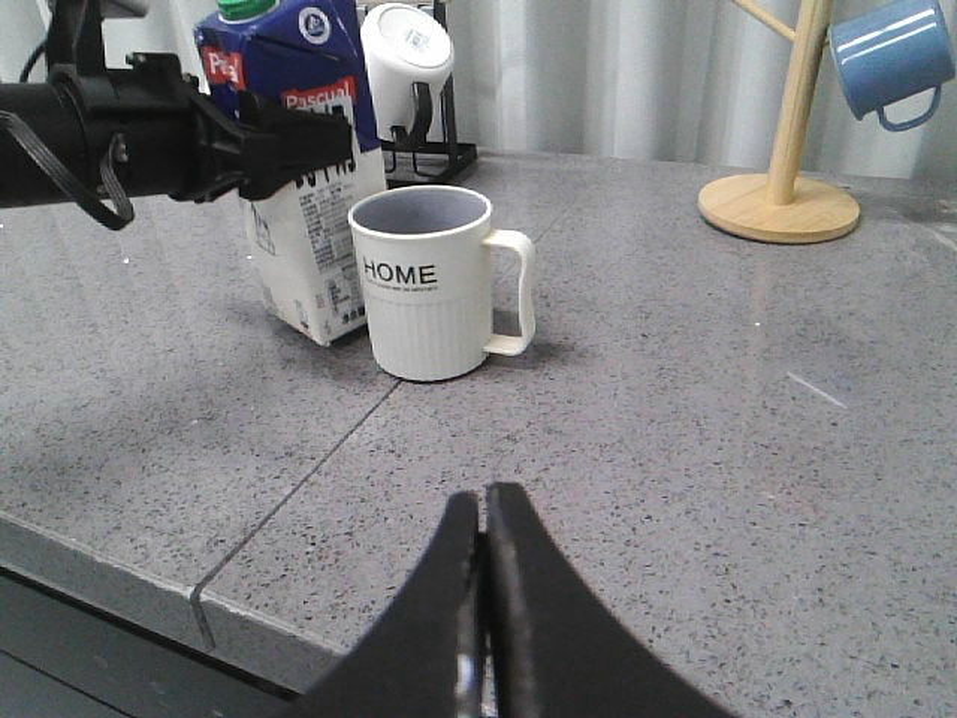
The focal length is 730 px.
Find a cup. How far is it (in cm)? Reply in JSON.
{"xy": [423, 238], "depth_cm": 39.1}
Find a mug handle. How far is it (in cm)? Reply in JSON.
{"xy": [503, 238], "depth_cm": 41.3}
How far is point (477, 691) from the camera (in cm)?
6.4
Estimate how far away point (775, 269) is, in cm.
54.8
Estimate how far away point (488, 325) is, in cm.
44.6
